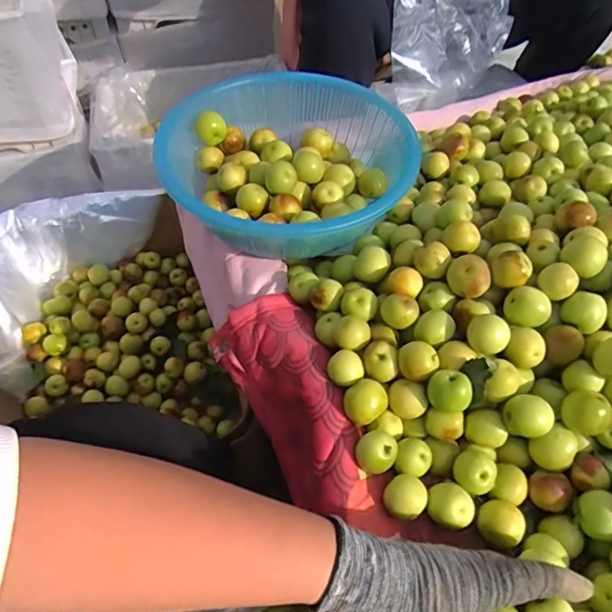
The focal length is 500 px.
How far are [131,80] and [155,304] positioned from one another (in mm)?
550

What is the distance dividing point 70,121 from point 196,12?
50.1 centimetres

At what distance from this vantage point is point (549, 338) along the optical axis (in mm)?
427

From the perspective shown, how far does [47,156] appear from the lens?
38.49 inches

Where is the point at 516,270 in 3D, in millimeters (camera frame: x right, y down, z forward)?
(180, -31, 430)

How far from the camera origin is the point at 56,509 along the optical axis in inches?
9.99

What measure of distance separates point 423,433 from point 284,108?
42.5cm

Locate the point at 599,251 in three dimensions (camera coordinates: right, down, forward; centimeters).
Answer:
(24.8, -4.6, 42.5)

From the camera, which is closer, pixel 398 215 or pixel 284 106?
pixel 398 215

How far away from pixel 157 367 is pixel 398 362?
52.8cm

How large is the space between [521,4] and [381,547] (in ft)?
3.649

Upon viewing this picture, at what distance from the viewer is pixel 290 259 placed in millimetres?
533

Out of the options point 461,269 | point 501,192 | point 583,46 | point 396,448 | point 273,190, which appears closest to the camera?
point 396,448

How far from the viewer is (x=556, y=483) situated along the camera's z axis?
396 mm

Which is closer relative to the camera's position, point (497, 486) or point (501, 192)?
point (497, 486)

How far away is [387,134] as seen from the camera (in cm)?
60.3

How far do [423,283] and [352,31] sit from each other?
0.546m

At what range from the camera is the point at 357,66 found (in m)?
0.854

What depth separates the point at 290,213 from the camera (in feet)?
1.666

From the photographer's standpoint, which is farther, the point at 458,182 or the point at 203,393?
the point at 203,393

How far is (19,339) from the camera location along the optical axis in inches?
32.30

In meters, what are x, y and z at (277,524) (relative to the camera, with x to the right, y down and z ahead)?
(-0.017, 0.128, 0.296)

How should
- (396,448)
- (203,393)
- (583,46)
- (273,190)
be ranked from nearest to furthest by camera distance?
1. (396,448)
2. (273,190)
3. (203,393)
4. (583,46)
